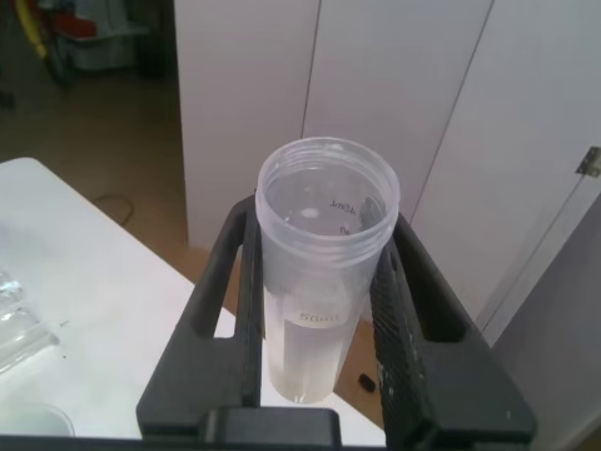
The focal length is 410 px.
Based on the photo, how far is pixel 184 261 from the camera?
64.47 inches

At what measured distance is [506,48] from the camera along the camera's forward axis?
2.568ft

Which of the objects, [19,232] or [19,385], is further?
[19,232]

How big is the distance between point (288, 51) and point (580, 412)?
3.614ft

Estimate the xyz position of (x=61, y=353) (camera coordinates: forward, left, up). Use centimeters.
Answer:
(43.8, 26.8, -14.4)

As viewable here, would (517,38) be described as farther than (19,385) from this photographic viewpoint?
Yes

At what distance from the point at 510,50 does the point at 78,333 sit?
2.787 feet

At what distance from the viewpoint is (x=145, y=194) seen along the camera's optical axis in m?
1.96

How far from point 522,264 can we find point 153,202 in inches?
63.85

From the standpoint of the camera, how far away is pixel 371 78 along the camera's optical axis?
102.2 cm

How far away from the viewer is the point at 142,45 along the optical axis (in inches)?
115.28

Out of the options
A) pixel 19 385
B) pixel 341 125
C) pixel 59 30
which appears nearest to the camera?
pixel 19 385

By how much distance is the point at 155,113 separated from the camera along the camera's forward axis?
2.62m

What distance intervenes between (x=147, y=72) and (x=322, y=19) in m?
2.49

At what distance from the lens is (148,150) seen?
7.416 feet

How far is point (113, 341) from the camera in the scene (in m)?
0.46

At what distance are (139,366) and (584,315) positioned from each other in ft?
3.00

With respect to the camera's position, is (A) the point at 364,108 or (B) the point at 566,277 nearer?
(B) the point at 566,277

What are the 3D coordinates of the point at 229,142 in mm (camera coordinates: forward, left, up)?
(1312, 231, 270)

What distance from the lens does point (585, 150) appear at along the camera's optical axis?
0.60m

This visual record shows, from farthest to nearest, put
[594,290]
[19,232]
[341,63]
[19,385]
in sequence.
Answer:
1. [341,63]
2. [594,290]
3. [19,232]
4. [19,385]

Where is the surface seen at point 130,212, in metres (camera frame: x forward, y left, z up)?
(1.844, 0.788, 0.061)

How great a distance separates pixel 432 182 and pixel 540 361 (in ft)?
1.67
